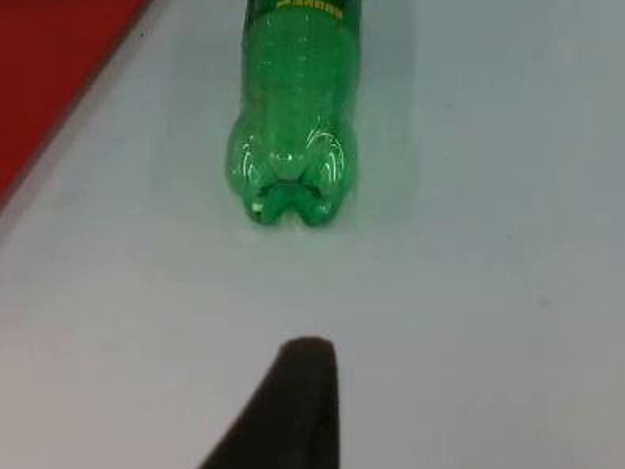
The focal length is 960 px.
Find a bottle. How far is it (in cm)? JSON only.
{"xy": [293, 159], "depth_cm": 44.0}
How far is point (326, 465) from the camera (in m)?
0.102
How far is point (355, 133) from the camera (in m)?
0.505
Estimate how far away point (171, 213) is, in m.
0.477
